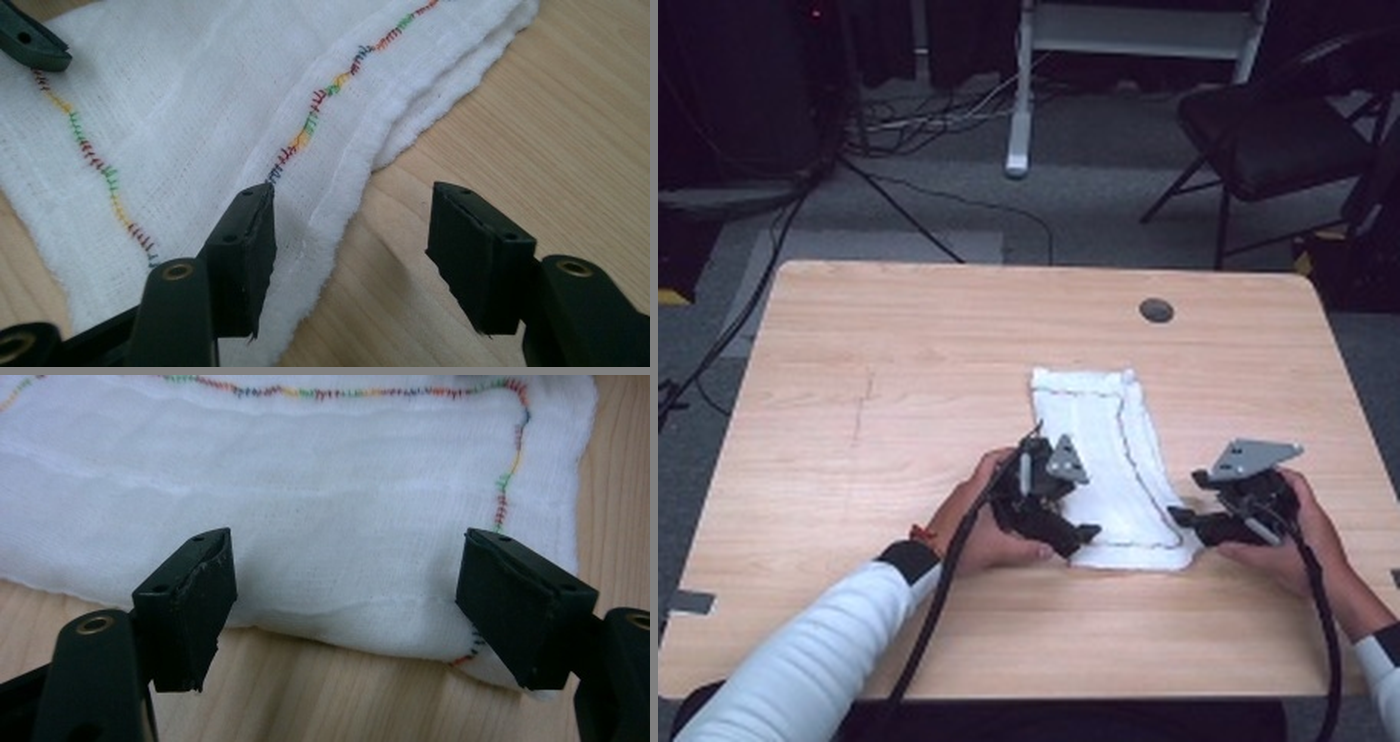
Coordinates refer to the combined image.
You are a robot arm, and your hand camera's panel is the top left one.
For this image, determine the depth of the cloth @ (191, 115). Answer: 12.5 centimeters
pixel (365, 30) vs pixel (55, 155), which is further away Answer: pixel (365, 30)
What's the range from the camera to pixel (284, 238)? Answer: 10.1 centimeters
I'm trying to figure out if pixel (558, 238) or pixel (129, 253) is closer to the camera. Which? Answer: pixel (129, 253)
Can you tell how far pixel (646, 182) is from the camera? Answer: 14.7 centimeters
